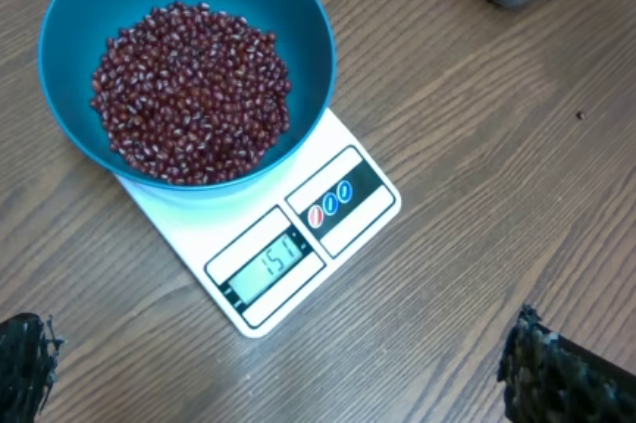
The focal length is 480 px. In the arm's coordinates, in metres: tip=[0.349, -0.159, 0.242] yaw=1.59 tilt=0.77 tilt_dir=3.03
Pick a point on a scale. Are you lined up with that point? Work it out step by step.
Scale: pixel (354, 194)
Going straight down, the gripper lands at: (234, 330)
Offset right in the image ≈ 0.083 m
Offset up in the image ≈ 0.095 m
Image right, in the arm's axes = (cos(yaw), sin(yaw)) = (cos(1.59), sin(1.59)) = (-0.019, 1.000)
Image up, in the arm's axes = (-sin(yaw), cos(yaw)) = (-1.000, -0.019)
Move = offset right * image right + offset up * image up = 0.083 * (-0.019, 1.000) + 0.095 * (-1.000, -0.019) = (-0.097, 0.081) m
Target = tip + move = (0.349, -0.159) + (-0.097, 0.081) = (0.252, -0.078) m
Distance to move = sqrt((-0.097)^2 + 0.081^2) = 0.126 m
Lined up (within 0.02 m)? 0.126 >= 0.02, so no
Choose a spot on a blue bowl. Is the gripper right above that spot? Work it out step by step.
Blue bowl: pixel (303, 16)
Going straight down, the gripper lands at: (234, 330)
Offset right in the image ≈ 0.033 m
Offset up in the image ≈ 0.191 m
Image right, in the arm's axes = (cos(yaw), sin(yaw)) = (cos(1.59), sin(1.59)) = (-0.019, 1.000)
Image up, in the arm's axes = (-sin(yaw), cos(yaw)) = (-1.000, -0.019)
Move = offset right * image right + offset up * image up = 0.033 * (-0.019, 1.000) + 0.191 * (-1.000, -0.019) = (-0.192, 0.029) m
Target = tip + move = (0.349, -0.159) + (-0.192, 0.029) = (0.157, -0.130) m
Distance to move = sqrt((-0.192)^2 + 0.029^2) = 0.194 m
Lined up (within 0.02 m)? 0.194 >= 0.02, so no
